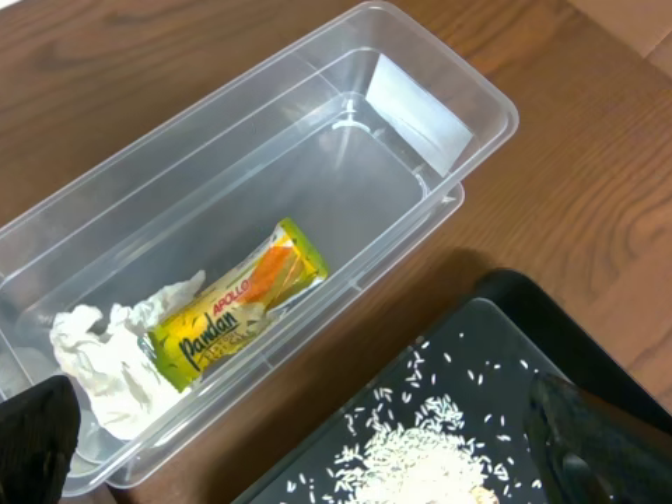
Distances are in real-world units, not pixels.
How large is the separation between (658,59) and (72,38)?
1.830 feet

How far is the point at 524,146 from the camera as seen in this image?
1.348 feet

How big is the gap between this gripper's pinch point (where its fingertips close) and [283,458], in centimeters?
21.7

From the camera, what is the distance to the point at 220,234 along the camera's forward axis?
339 millimetres

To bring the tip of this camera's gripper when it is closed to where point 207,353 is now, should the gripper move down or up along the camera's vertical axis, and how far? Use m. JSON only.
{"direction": "down", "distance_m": 0.030}

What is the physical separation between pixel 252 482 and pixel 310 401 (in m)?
0.06

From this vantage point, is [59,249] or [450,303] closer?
[59,249]

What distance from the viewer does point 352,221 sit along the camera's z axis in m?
0.36

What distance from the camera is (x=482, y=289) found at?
33.2 centimetres

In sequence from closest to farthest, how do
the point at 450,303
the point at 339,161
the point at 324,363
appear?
1. the point at 324,363
2. the point at 450,303
3. the point at 339,161

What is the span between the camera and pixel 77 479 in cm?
18.0

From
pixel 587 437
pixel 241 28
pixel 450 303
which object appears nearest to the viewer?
pixel 587 437

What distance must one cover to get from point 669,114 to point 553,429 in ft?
1.55

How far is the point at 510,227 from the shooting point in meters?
0.38

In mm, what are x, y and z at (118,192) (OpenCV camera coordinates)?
(-128, -35, 255)

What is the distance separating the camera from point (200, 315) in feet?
0.94

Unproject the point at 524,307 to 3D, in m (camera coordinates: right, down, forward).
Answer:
(0.129, 0.038, 0.326)

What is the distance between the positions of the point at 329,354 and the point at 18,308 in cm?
20.0

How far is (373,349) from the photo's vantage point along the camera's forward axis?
0.32 meters

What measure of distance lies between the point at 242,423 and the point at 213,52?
322mm

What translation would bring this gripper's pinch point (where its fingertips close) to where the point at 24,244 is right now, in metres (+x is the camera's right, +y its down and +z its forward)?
(-0.157, -0.039, 0.132)

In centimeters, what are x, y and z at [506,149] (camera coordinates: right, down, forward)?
(14.6, -8.9, 40.7)

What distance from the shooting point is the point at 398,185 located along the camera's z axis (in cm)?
37.6

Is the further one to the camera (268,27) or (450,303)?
(268,27)

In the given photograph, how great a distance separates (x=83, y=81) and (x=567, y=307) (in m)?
0.44

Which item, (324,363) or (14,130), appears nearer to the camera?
(324,363)

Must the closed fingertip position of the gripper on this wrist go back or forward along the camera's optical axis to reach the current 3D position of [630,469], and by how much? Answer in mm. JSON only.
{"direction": "back", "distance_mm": 23}
